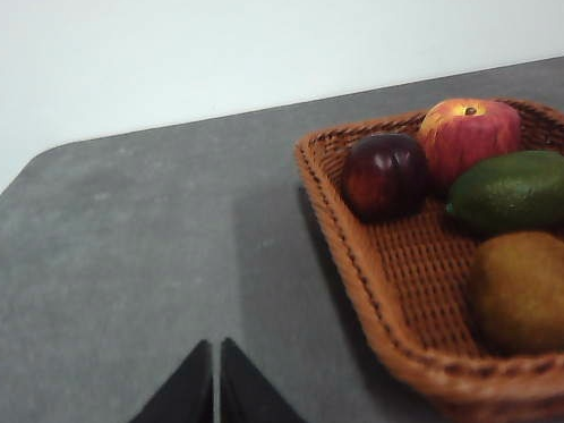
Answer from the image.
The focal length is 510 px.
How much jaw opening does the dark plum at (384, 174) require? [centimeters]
6.1
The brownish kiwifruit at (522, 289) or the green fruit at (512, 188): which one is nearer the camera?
brownish kiwifruit
